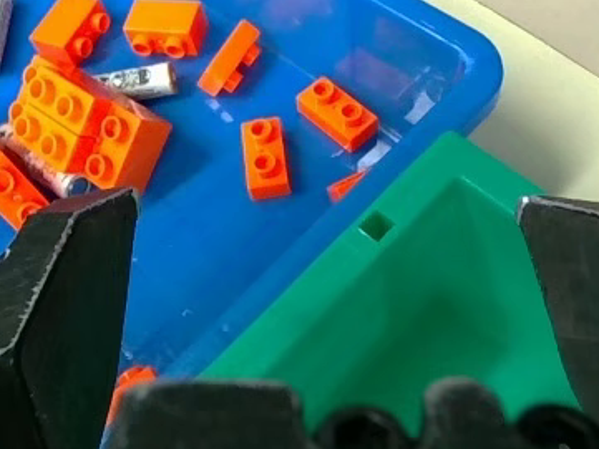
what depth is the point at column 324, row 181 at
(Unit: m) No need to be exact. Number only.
0.24
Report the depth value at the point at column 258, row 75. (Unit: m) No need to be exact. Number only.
0.27
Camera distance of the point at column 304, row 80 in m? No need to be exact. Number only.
0.26
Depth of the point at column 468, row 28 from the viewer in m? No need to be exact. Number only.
0.20
